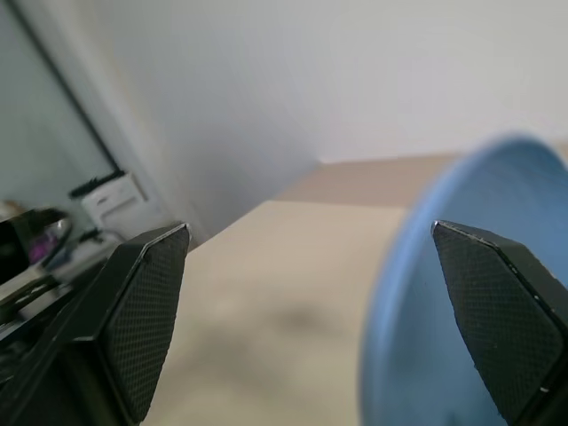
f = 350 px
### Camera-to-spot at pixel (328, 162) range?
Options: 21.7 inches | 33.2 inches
33.2 inches

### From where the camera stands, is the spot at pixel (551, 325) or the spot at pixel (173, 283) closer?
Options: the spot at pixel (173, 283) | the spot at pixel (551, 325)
the spot at pixel (551, 325)

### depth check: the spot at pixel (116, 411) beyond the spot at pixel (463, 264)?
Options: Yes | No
No

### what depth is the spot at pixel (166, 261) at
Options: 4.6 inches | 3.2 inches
3.2 inches

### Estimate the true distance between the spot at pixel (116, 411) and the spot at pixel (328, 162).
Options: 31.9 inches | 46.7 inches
31.9 inches

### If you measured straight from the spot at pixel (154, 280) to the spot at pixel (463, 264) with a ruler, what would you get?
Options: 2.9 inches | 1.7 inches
2.9 inches

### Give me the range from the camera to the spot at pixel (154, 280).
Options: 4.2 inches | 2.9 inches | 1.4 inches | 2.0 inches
2.9 inches

